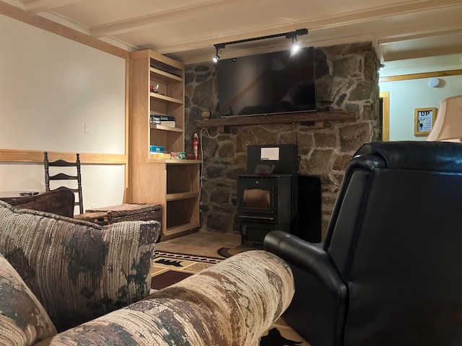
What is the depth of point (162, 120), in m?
4.77
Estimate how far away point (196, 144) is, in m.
4.95
